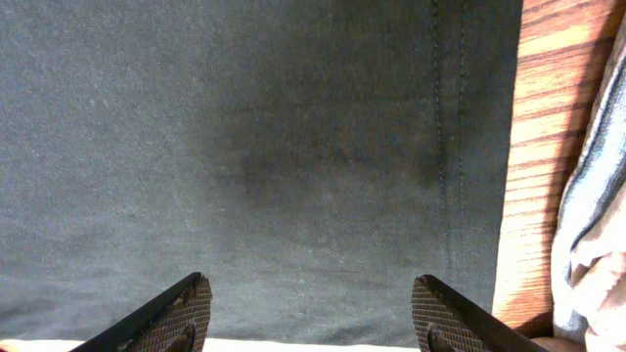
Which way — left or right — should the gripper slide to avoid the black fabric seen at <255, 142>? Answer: right
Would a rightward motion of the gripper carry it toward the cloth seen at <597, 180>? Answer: Yes.
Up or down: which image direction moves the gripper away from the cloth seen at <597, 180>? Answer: down
